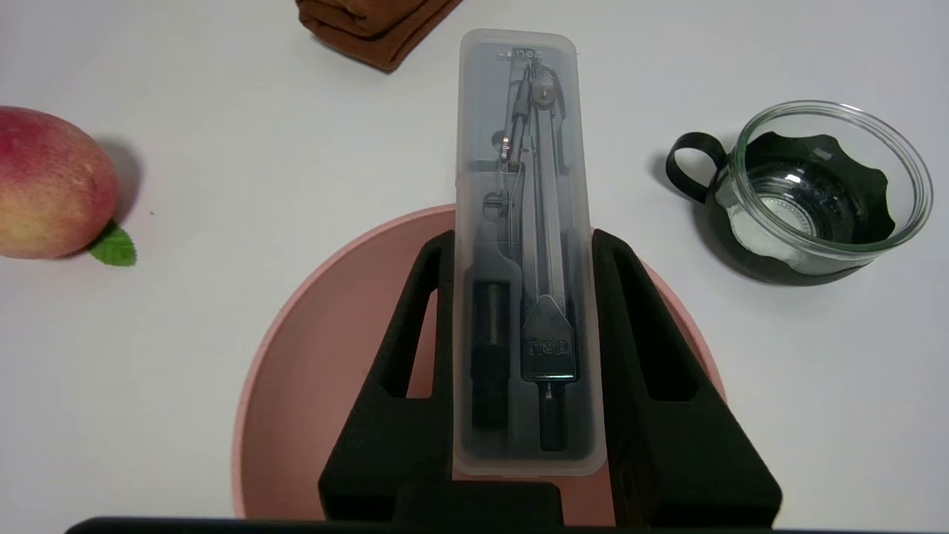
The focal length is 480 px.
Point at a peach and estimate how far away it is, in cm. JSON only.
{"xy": [51, 182], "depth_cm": 23.6}
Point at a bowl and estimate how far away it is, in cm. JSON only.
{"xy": [296, 386], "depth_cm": 17.6}
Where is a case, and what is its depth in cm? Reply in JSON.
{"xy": [523, 147], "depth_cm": 12.5}
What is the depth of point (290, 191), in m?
0.29
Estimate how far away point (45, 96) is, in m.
0.33
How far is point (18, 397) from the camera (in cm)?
24.0
